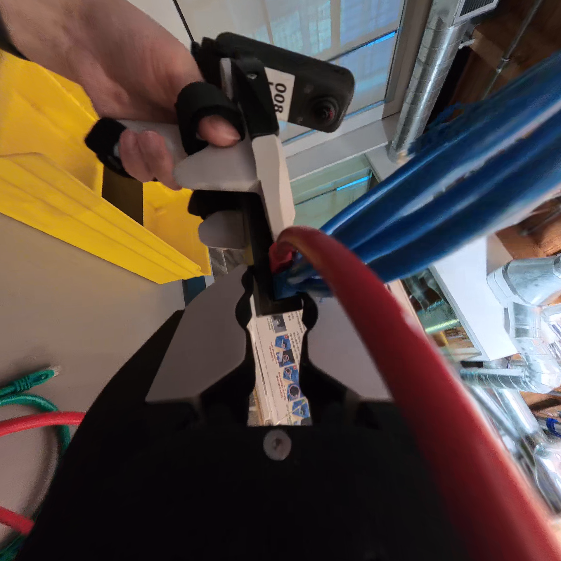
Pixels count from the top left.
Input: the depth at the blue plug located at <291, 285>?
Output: 0.12 m
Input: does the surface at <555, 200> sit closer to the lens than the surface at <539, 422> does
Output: yes
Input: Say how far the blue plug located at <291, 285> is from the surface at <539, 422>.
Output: 4.29 m
